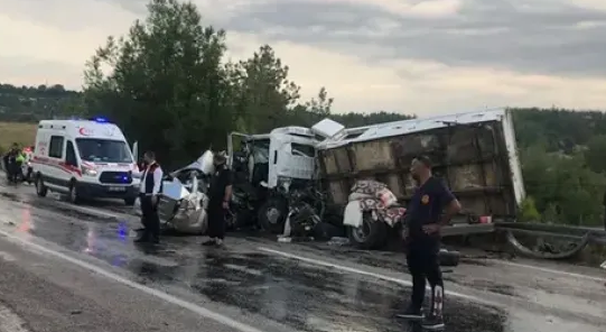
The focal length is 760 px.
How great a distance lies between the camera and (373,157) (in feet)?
52.2

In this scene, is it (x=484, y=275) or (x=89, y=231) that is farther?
(x=89, y=231)

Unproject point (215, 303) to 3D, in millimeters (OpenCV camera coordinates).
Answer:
(-988, 1552, 8557)

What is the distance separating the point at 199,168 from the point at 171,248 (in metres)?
4.38

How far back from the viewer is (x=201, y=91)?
36222 mm

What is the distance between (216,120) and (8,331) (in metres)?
28.9

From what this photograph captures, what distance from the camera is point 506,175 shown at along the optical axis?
48.2 feet

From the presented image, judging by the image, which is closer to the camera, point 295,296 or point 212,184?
point 295,296

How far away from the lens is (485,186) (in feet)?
48.9

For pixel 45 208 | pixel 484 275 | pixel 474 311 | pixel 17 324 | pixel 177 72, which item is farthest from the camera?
pixel 177 72

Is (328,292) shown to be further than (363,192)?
No

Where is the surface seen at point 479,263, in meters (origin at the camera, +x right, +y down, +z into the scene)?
(3.12, 1.71, 13.31)

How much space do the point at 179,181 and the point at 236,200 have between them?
1372 millimetres

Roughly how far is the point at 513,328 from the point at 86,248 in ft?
25.2

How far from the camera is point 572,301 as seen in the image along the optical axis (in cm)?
976

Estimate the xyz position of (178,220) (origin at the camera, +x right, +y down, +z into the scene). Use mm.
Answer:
(-2586, 1131, 15795)

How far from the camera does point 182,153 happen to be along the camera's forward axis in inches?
1365

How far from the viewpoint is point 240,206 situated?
57.4 ft

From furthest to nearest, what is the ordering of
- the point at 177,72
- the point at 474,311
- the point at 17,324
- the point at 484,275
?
the point at 177,72 → the point at 484,275 → the point at 474,311 → the point at 17,324

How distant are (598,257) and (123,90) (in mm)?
27298

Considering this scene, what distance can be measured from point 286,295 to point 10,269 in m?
3.97

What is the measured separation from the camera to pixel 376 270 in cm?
1175

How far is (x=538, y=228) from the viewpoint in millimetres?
14985
